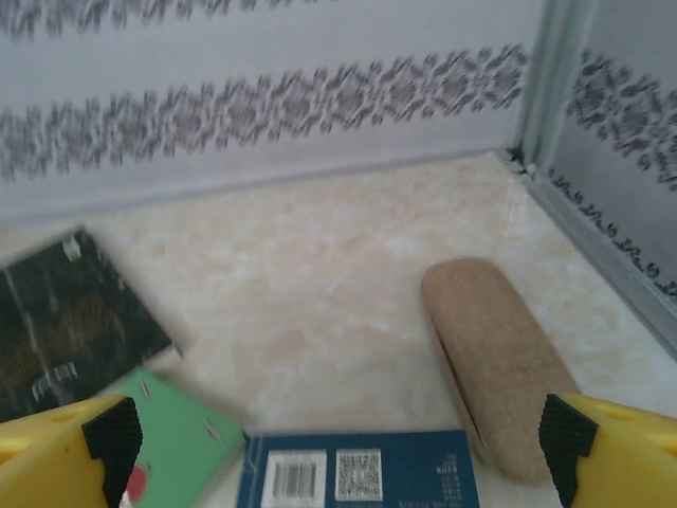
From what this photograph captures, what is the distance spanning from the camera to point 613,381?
26.4cm

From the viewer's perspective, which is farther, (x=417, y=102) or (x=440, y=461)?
(x=417, y=102)

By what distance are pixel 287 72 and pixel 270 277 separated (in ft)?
0.727

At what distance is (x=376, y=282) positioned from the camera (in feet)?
1.134

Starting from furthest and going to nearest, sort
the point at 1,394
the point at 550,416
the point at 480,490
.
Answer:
the point at 1,394
the point at 480,490
the point at 550,416

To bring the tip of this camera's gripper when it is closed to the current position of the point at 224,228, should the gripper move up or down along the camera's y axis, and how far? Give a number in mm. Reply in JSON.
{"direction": "up", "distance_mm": 66}

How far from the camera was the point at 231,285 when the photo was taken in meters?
0.357

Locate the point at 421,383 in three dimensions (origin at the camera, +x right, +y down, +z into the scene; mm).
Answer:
(55, 82, 274)

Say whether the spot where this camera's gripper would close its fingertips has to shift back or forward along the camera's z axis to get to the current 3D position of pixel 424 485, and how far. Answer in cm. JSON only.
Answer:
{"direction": "forward", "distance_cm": 12.4}

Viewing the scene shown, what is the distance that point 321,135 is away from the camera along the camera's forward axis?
481 millimetres

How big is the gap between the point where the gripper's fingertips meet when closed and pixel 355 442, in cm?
16.1

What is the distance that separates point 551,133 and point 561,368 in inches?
13.73

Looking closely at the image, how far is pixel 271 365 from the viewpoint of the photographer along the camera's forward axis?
29.4cm

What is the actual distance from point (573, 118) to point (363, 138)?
231 mm

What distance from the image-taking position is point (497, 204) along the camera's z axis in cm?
41.2

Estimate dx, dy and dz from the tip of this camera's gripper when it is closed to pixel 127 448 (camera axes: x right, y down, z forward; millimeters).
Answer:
(-47, 6, -4)

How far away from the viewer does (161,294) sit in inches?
13.99

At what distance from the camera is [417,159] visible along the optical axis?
499 mm

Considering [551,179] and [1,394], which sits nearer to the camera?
[1,394]

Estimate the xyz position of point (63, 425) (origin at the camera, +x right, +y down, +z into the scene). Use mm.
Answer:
(-50, 31, 75)

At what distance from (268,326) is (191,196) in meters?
0.230

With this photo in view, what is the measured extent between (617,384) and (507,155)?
1.085 feet

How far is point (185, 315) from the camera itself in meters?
0.334

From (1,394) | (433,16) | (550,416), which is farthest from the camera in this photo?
(433,16)

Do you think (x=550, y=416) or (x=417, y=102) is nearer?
(x=550, y=416)

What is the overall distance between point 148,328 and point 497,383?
242 millimetres

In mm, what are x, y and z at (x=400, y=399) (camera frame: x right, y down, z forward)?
(40, 91, 267)
